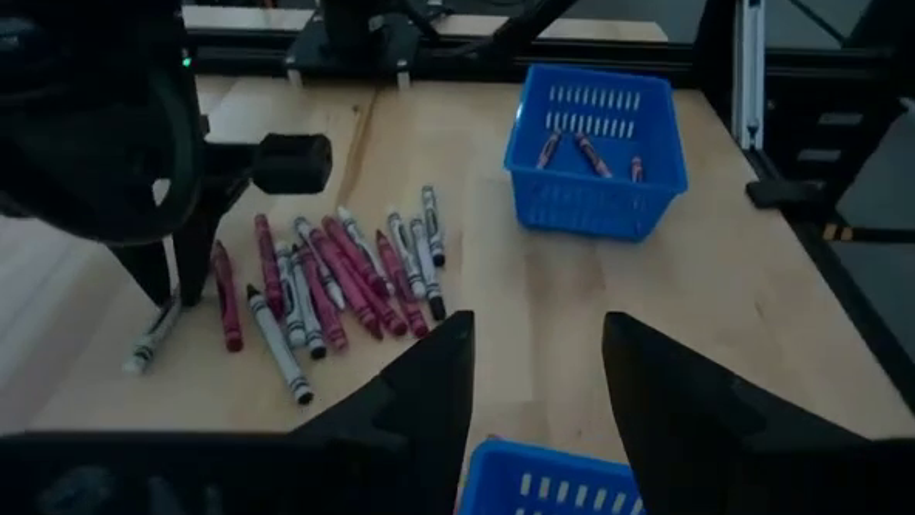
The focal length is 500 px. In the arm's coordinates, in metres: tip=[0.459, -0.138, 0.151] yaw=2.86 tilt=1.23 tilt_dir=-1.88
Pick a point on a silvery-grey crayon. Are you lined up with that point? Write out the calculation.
Silvery-grey crayon: pixel (297, 382)
Where the gripper would land if lowered straight down: below the image
Error right in the image ≈ -0.104 m
Error up in the image ≈ 0.080 m
Image right, in the arm's axes = (cos(yaw), sin(yaw)) = (cos(2.86), sin(2.86)) = (-0.961, 0.278)
Image up, in the arm's axes = (-sin(yaw), cos(yaw)) = (-0.278, -0.961)
Move = error right * image right + error up * image up = -0.104 * (-0.961, 0.278) + 0.080 * (-0.278, -0.961) = (0.078, -0.106) m
Target = tip + move = (0.459, -0.138) + (0.078, -0.106) = (0.537, -0.244) m
Distance to move = sqrt(0.078^2 + (-0.106)^2) = 0.132 m
Lined up (within 0.02 m)? 0.132 >= 0.02, so no
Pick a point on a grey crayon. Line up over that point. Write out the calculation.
Grey crayon: pixel (430, 214)
Where the gripper would land if lowered straight down: below the image
Error right in the image ≈ -0.051 m
Error up in the image ≈ 0.212 m
Image right, in the arm's axes = (cos(yaw), sin(yaw)) = (cos(2.86), sin(2.86)) = (-0.961, 0.278)
Image up, in the arm's axes = (-sin(yaw), cos(yaw)) = (-0.278, -0.961)
Move = error right * image right + error up * image up = -0.051 * (-0.961, 0.278) + 0.212 * (-0.278, -0.961) = (-0.010, -0.218) m
Target = tip + move = (0.459, -0.138) + (-0.010, -0.218) = (0.449, -0.356) m
Distance to move = sqrt((-0.010)^2 + (-0.218)^2) = 0.218 m
Lined up before moving (within 0.02 m)? 0.218 >= 0.02, so no
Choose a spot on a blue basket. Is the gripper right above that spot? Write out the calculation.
Blue basket: pixel (609, 105)
Where the gripper would land if lowered straight down: below the image
Error right in the image ≈ 0.089 m
Error up in the image ≈ 0.331 m
Image right, in the arm's axes = (cos(yaw), sin(yaw)) = (cos(2.86), sin(2.86)) = (-0.961, 0.278)
Image up, in the arm's axes = (-sin(yaw), cos(yaw)) = (-0.278, -0.961)
Move = error right * image right + error up * image up = 0.089 * (-0.961, 0.278) + 0.331 * (-0.278, -0.961) = (-0.178, -0.293) m
Target = tip + move = (0.459, -0.138) + (-0.178, -0.293) = (0.281, -0.431) m
Distance to move = sqrt((-0.178)^2 + (-0.293)^2) = 0.343 m
Lined up (within 0.02 m)? 0.343 >= 0.02, so no
